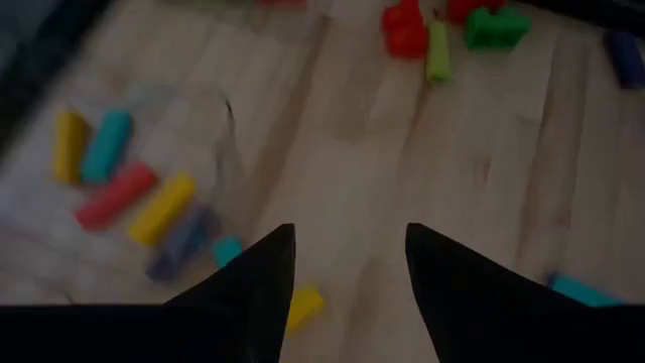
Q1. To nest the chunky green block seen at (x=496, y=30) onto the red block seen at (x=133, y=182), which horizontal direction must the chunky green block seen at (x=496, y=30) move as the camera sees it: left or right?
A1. left

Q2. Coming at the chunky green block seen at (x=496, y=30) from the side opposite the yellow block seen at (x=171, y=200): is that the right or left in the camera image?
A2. right

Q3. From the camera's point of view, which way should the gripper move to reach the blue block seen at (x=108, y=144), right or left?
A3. left

